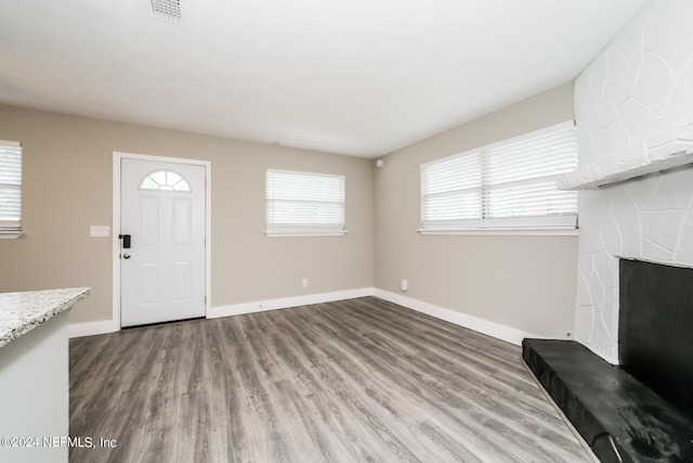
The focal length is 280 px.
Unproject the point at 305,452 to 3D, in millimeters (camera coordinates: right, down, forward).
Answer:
(-220, 1196, 1528)

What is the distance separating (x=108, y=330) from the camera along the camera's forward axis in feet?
11.0

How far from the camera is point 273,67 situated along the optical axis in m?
2.33

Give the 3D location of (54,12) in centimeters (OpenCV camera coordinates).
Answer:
(-180, -135, 174)

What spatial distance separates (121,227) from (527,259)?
4.65 m

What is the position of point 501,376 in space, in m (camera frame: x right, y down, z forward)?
(1.27, 1.18, 2.30)

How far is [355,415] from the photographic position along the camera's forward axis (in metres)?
1.83

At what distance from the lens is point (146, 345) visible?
2.99 metres

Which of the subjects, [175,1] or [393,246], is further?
[393,246]

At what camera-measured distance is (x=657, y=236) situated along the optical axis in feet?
5.63

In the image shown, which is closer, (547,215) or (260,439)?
(260,439)

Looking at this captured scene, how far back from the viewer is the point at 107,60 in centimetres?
221

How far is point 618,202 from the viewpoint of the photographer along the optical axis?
204 centimetres

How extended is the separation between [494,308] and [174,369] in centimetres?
326

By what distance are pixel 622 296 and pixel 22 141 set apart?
18.8 feet

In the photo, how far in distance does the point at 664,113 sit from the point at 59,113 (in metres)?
5.36

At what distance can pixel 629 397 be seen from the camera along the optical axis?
5.39 ft

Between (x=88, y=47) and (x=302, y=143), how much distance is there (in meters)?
2.58

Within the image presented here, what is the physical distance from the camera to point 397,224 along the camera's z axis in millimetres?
4660

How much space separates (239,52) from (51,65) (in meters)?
1.59

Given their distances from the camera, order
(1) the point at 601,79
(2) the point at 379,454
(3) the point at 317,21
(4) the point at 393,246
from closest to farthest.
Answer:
(2) the point at 379,454 < (3) the point at 317,21 < (1) the point at 601,79 < (4) the point at 393,246

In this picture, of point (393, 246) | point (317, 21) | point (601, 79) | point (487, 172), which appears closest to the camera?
point (317, 21)

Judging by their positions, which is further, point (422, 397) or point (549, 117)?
point (549, 117)
